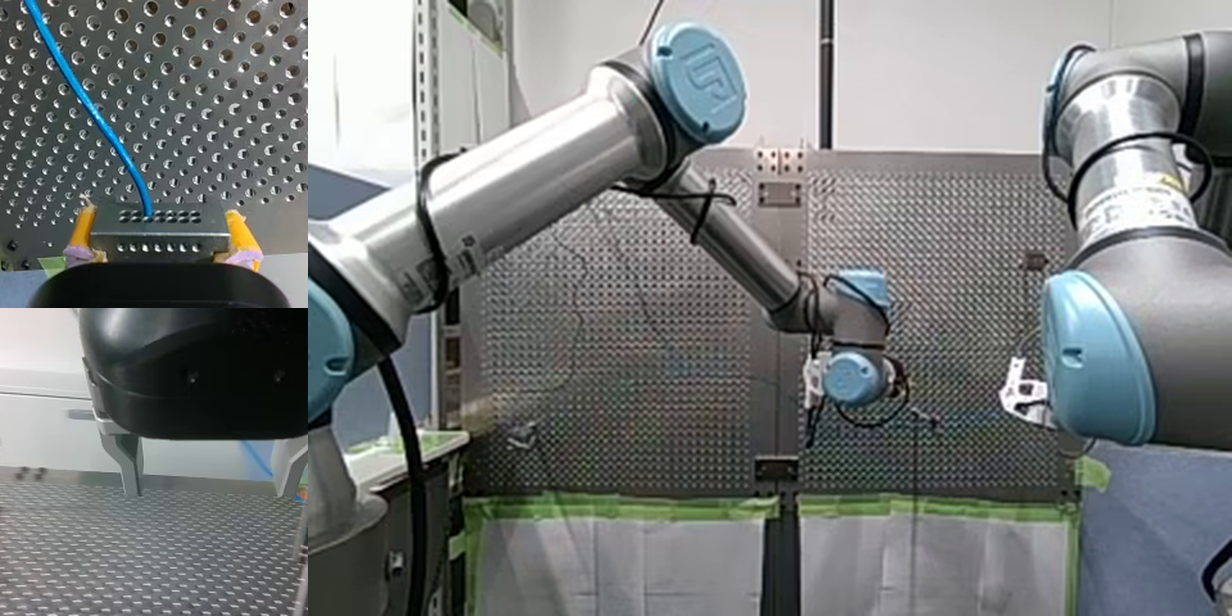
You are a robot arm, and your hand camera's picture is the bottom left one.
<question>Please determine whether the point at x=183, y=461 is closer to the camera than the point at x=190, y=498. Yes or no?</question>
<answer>No</answer>
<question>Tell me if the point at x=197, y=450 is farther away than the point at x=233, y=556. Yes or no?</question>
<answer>Yes</answer>
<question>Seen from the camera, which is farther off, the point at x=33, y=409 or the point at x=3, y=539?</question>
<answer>point at x=33, y=409</answer>
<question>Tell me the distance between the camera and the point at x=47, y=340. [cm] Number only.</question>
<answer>124.9</answer>
